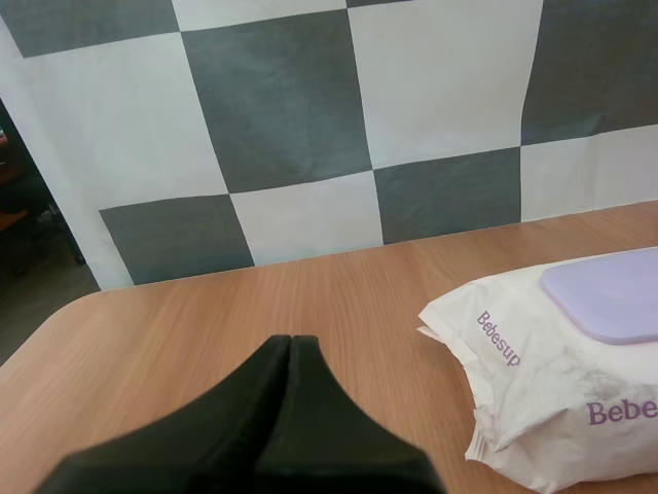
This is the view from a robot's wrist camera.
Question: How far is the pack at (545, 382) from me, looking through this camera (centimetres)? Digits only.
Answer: 17.8

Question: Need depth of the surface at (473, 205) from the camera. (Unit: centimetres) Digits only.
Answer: 43.0

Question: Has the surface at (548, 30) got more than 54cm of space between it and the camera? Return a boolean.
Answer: False

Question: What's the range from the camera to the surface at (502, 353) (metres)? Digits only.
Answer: 0.209

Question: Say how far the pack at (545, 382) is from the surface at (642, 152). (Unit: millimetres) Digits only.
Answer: 352

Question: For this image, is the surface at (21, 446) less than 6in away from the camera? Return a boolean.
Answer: False

